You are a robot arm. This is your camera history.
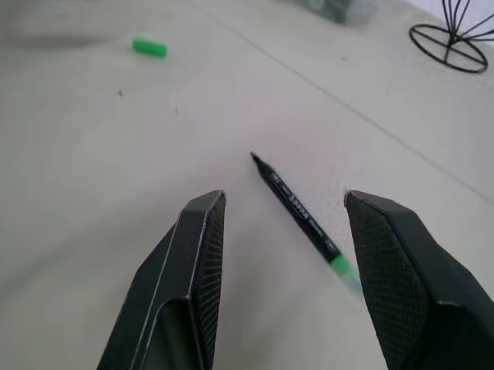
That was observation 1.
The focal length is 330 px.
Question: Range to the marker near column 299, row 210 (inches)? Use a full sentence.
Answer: From the lens, the marker near column 299, row 210 is about 9.3 in away.

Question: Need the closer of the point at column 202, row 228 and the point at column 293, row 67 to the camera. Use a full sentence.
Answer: Comparing the point at column 202, row 228 with the point at column 293, row 67, the nearer to the camera is the point at column 202, row 228.

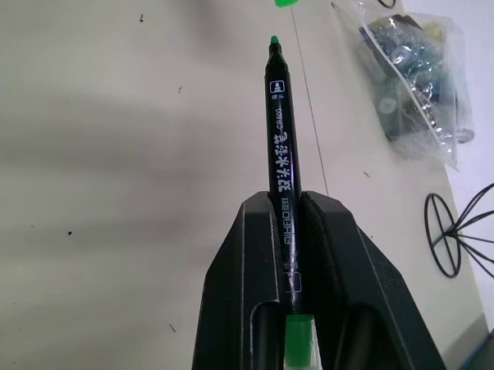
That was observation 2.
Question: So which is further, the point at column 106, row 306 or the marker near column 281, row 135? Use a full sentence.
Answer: Of the point at column 106, row 306 and the marker near column 281, row 135, the more distant from the viewpoint is the point at column 106, row 306.

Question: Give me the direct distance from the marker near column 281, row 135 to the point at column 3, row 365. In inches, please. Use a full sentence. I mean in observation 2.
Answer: The Euclidean distance from the marker near column 281, row 135 to the point at column 3, row 365 measures 5.5 in.

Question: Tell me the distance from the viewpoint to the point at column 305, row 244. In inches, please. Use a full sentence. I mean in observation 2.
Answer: The range from the camera to the point at column 305, row 244 is 3.3 in.

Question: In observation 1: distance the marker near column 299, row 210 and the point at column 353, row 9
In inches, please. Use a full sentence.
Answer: A string stretched from the marker near column 299, row 210 to the point at column 353, row 9 would measure 14.6 in.

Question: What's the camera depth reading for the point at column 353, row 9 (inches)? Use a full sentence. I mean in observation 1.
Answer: From the lens, the point at column 353, row 9 is about 18.3 in away.

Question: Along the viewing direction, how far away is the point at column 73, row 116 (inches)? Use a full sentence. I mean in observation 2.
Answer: The estimated depth of the point at column 73, row 116 from the camera is 6.5 in.

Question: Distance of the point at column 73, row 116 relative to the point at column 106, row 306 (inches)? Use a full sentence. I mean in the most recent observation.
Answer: The straight-line distance between the point at column 106, row 306 and the point at column 73, row 116 is 3.8 in.

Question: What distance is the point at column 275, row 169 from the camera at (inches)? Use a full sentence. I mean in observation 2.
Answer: The depth at the point at column 275, row 169 is 3.8 in.

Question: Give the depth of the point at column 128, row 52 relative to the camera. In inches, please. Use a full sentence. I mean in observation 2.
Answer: From the lens, the point at column 128, row 52 is about 7.8 in away.

